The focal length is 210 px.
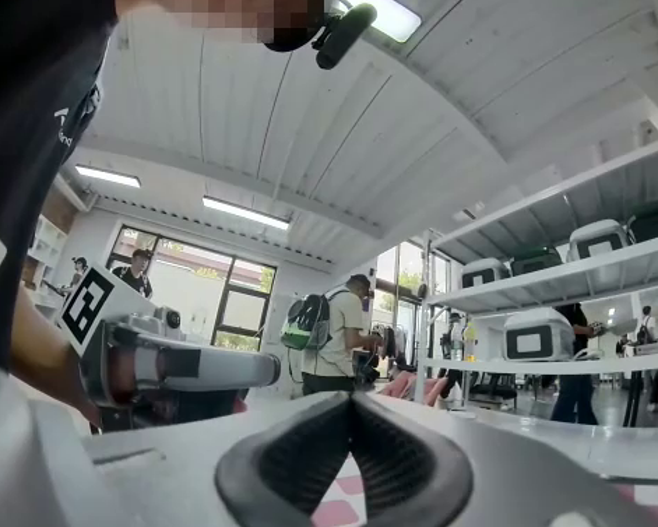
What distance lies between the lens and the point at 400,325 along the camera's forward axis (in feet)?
19.103

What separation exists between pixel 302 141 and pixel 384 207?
4.706 ft

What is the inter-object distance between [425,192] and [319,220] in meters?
1.783

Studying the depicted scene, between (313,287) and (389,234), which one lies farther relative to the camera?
(313,287)

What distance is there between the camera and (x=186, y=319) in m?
4.027

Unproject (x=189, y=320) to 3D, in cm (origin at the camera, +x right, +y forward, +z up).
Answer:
(-299.6, 403.7, -113.9)

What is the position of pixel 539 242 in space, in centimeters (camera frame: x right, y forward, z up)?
(157.3, 116.1, 21.0)

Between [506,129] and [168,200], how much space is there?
5100 mm

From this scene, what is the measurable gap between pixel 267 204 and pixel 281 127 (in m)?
1.527

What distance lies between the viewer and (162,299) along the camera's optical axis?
3950mm

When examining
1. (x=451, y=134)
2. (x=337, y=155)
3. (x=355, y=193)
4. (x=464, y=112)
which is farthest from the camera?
(x=355, y=193)

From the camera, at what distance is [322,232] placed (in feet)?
13.114

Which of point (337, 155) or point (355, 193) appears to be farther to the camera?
point (355, 193)

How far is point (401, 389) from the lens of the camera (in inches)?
79.26

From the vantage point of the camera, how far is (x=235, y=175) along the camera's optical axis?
8.905ft

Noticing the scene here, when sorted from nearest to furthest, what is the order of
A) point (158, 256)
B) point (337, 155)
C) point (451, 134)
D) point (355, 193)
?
point (451, 134) < point (337, 155) < point (355, 193) < point (158, 256)

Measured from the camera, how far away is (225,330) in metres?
4.266

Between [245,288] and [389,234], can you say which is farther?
[245,288]

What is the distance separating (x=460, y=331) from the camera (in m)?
1.122

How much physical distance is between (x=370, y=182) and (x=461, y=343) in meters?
2.145

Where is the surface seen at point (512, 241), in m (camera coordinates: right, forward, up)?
(1.350, 1.254, 0.205)

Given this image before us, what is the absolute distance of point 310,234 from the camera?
4.106 meters

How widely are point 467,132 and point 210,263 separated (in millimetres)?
4995
